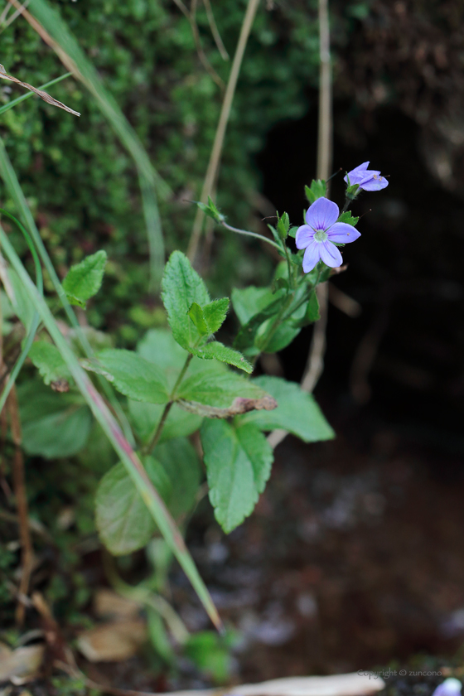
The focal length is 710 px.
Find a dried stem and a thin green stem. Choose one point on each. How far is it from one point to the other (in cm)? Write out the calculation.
Dried stem: at (20, 503), depth: about 13.1 cm
Thin green stem: at (168, 407), depth: about 11.4 cm
Difference across the image: about 3.5 cm
Depth difference = 13.1 - 11.4 = 1.7 cm
Total distance = sqrt(difference across the image^2 + depth difference^2) = sqrt(3.5^2 + 1.7^2) = 3.9 cm
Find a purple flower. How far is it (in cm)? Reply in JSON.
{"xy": [323, 234], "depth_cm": 10.1}
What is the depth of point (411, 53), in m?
0.17
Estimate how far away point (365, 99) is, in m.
0.18
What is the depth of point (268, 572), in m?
0.19
